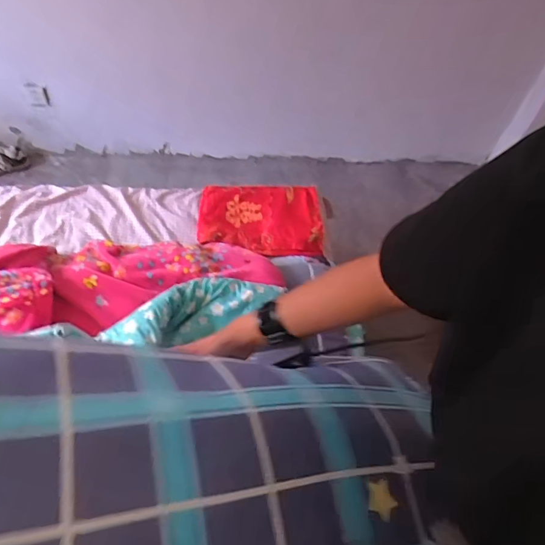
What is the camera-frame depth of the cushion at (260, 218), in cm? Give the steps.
Edges: (197, 219), (324, 223)
Real span parallel to the image plane ≈ 37.6 cm
Span in the image = √((324 - 197)² + (223 - 219)²) = 127 px
Focal length ≈ 430 px
Depth = focal length · real span / span in the image = 430 · 37.6 / 127 = 127.3 cm
